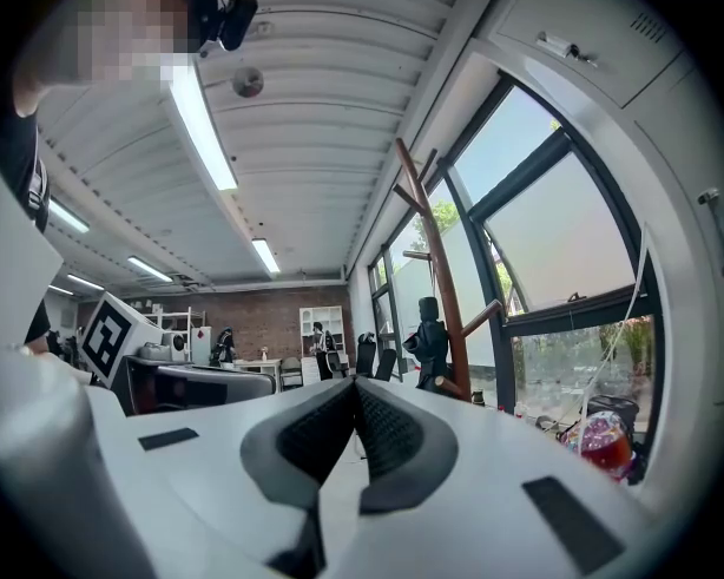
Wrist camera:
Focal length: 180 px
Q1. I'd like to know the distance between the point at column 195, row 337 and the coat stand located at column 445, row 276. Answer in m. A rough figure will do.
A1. around 4.59 m

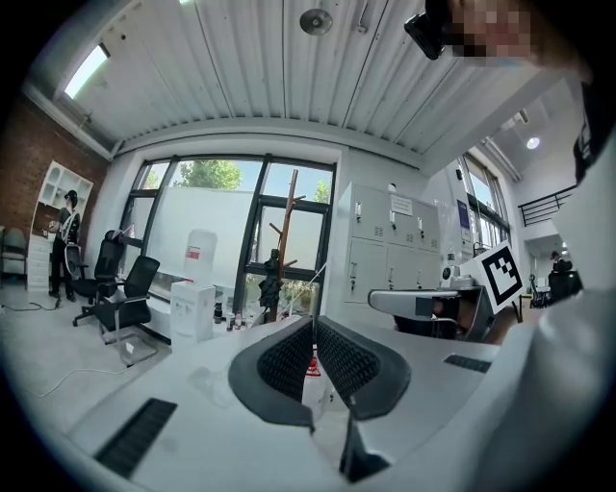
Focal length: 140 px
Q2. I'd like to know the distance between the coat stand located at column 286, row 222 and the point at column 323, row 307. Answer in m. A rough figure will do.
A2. around 1.03 m

